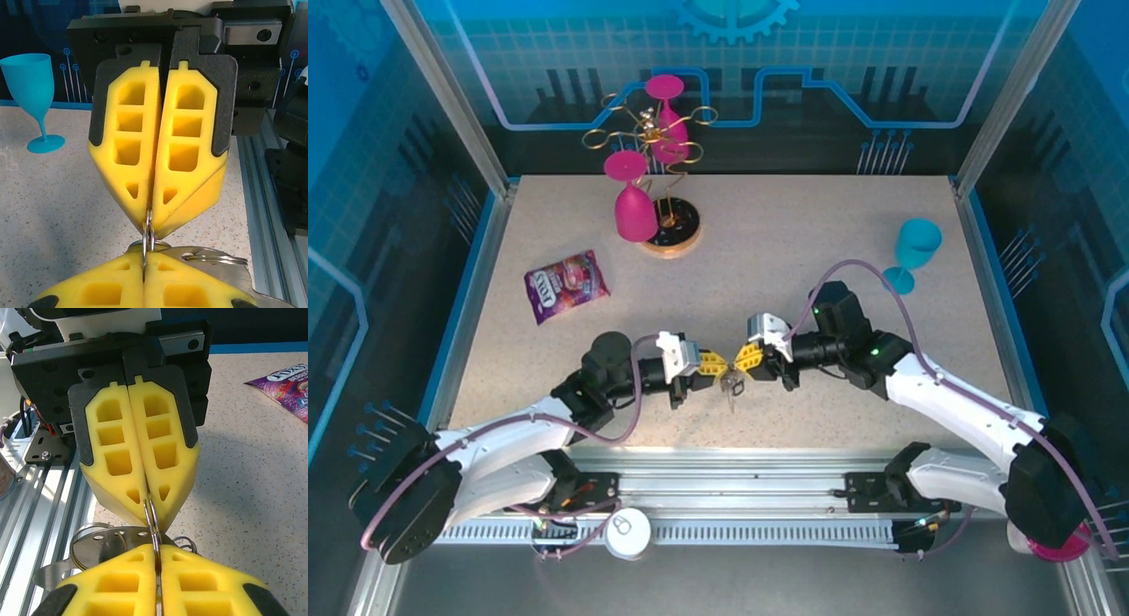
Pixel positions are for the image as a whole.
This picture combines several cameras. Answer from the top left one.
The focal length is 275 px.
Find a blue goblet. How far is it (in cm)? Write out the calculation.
Pixel: (31, 91)
Edge pixels: (24, 53), (41, 153)
Size in the image = sqrt((41 - 24)**2 + (153 - 53)**2) = 101 px
Physical size ~ 18.3 cm
Depth = focal length * physical size / size in the image = 275 * 18.3 / 101 = 49.8 cm
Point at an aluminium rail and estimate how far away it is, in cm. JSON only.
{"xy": [269, 220], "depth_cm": 36.1}
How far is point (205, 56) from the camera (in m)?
0.105
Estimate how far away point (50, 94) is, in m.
0.487
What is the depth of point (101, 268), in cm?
7.9
